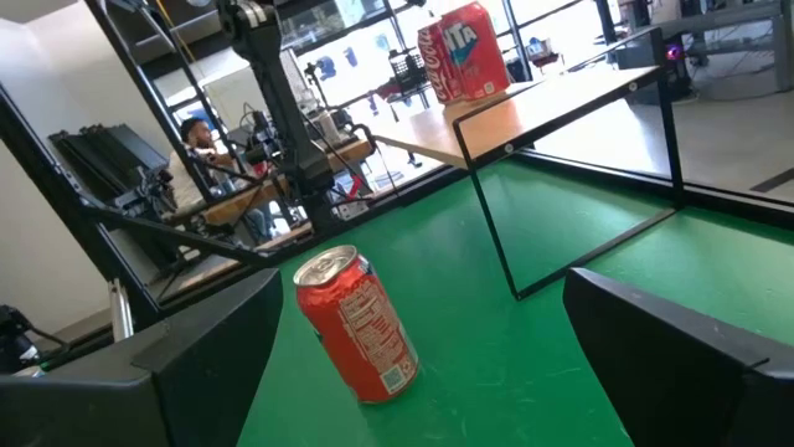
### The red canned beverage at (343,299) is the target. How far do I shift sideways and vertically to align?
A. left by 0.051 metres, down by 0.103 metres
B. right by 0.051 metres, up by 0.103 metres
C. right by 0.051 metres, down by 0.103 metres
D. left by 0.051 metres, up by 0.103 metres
A

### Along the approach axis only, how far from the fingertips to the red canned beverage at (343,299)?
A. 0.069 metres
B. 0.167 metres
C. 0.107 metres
B

